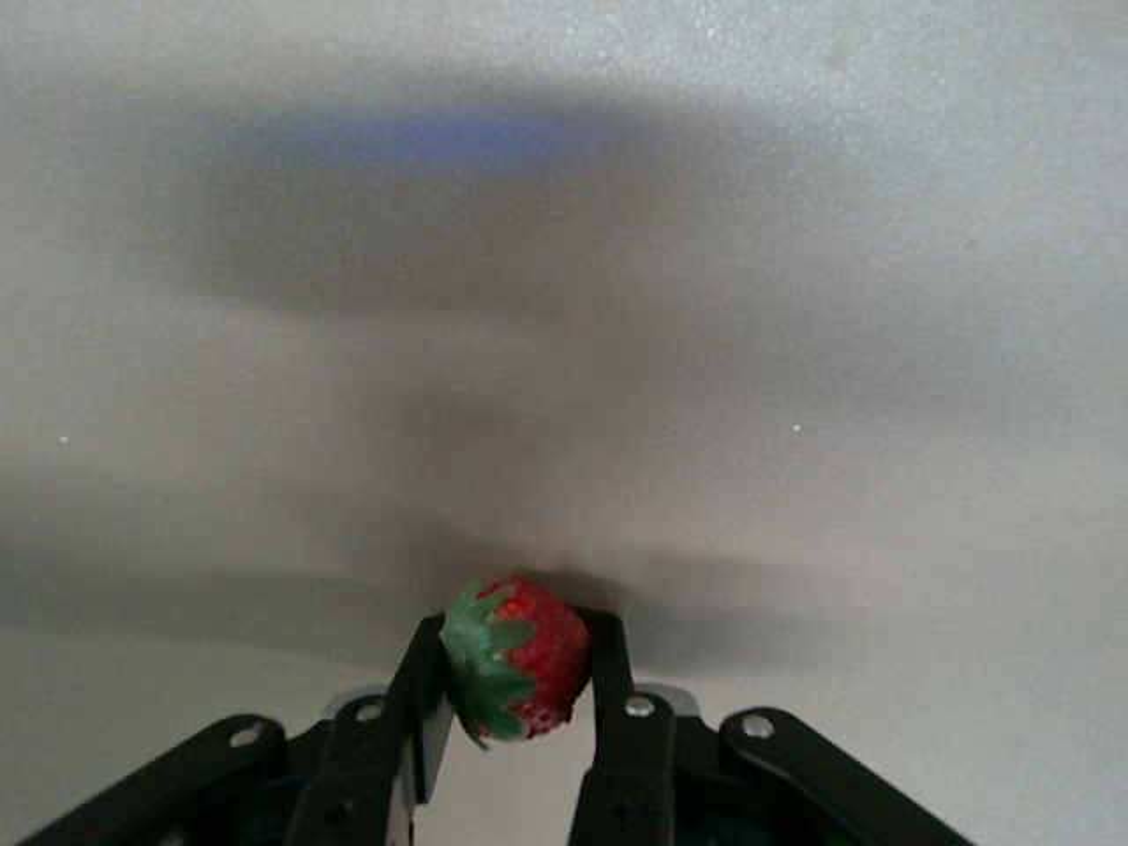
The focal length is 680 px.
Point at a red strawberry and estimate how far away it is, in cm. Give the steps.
Position in the image: (515, 642)
Edge pixels: (508, 581), (528, 737)
Apparent size = sqrt((528 - 508)^2 + (737 - 581)^2) = 157 px
True size: about 3.0 cm
Depth = focal length * true size / apparent size = 680 * 3.0 / 157 = 13.0 cm
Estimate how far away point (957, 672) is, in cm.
15.0
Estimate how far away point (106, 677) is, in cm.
16.1
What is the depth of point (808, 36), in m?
0.103
